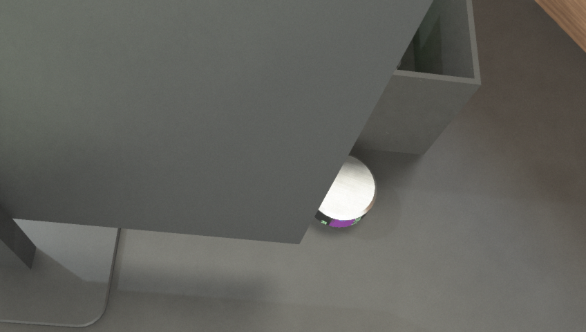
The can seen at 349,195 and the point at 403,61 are 9.3 in apart.
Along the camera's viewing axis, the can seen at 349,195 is 27.1 in out.
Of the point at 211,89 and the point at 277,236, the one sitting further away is the point at 277,236.
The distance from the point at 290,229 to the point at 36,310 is 11.1 in.
